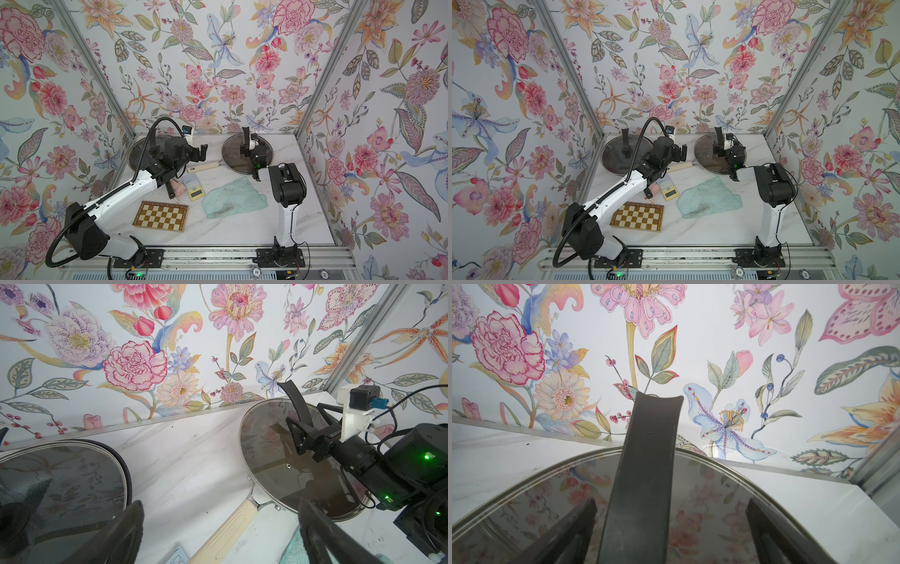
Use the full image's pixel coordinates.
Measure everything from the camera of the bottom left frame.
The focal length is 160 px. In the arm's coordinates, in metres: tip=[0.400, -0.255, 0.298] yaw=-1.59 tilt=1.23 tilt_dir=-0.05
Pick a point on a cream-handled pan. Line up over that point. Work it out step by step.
Cream-handled pan: at (227, 531)
Where the gripper would land: (210, 548)
Gap right in the picture ≈ 0.026 m
Gap up in the picture ≈ 0.020 m
Picture right, in the arm's axes = (cos(yaw), sin(yaw)) = (cos(-1.59), sin(-1.59)) = (-0.019, -1.000)
Picture up, in the arm's axes = (-sin(yaw), cos(yaw)) = (1.000, -0.019)
Move = gap right × picture right + gap up × picture up = 0.026 × (-0.019, -1.000) + 0.020 × (1.000, -0.019) = (0.020, -0.026) m
Target = tip + move = (0.400, -0.255) + (0.020, -0.026) = (0.420, -0.281) m
Distance to move = √(0.020² + (-0.026)²) = 0.033 m
Already lined up (within 0.02 m)? 0.033 ≥ 0.02, so no
